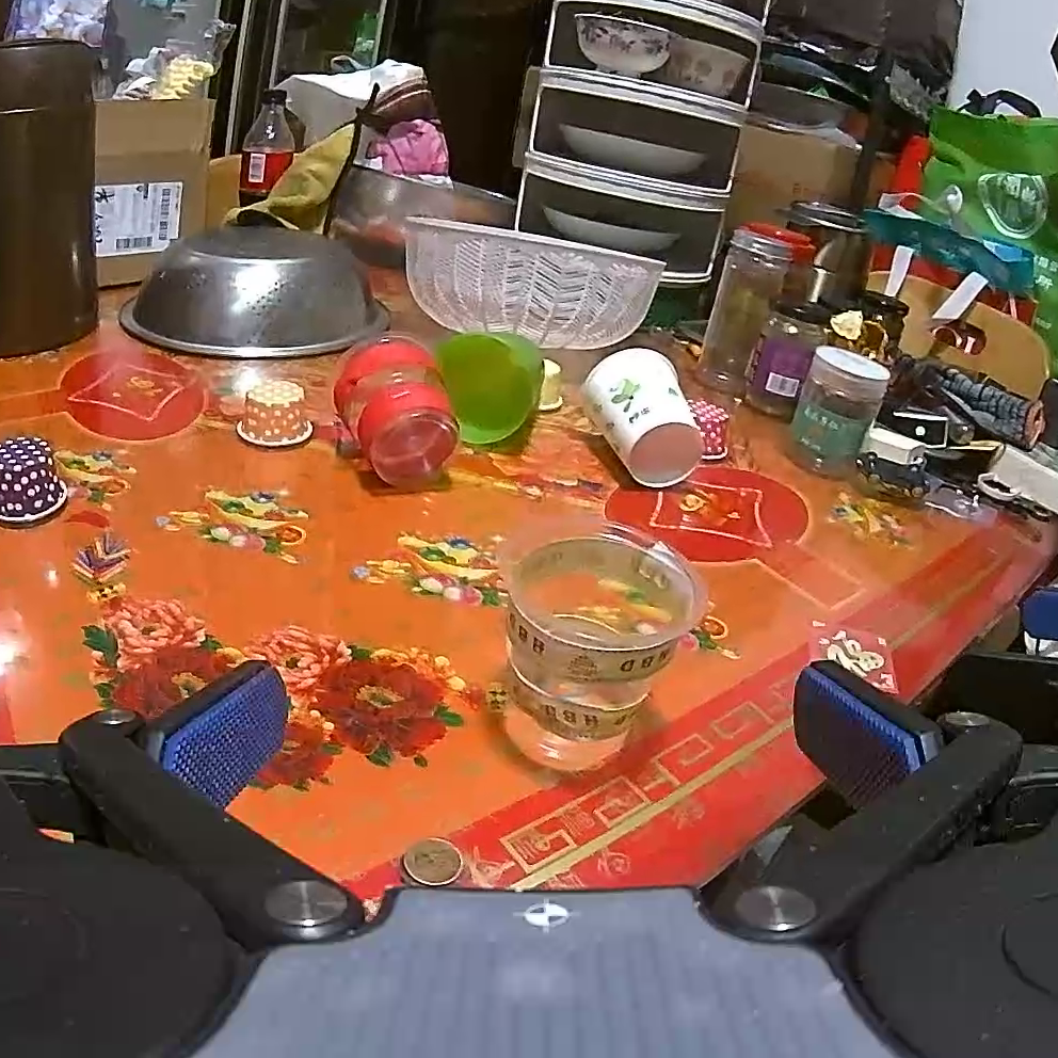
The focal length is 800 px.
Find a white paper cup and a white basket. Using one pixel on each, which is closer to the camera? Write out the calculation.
White paper cup: pixel (641, 419), depth ≈ 49.3 cm
White basket: pixel (532, 281), depth ≈ 63.1 cm
Compare the depths: 49.3 < 63.1
Closer to the camera: white paper cup
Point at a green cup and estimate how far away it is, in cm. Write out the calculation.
Location: (490, 387)
Edge pixels: (479, 333), (514, 436)
Size in pixels = √((514 - 479)² + (436 - 333)²) = 109 px
True size ≈ 7.2 cm
Depth = focal length · true size / size in pixels = 800 · 7.2 / 109 = 52.8 cm
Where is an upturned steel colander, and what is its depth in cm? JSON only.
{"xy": [255, 297], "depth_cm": 61.4}
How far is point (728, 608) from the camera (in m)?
0.413
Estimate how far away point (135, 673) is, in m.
0.292
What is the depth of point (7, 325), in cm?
52.8
